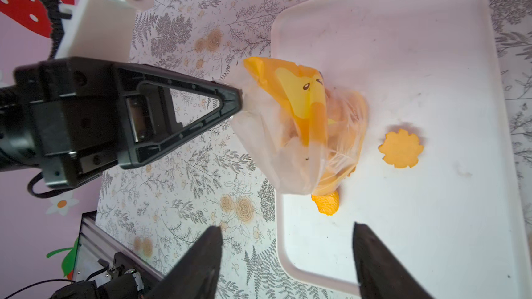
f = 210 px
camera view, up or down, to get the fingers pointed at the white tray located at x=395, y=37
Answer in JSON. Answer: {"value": "up"}
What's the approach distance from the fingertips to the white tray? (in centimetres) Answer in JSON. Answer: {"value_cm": 23}
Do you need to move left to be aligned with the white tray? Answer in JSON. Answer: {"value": false}
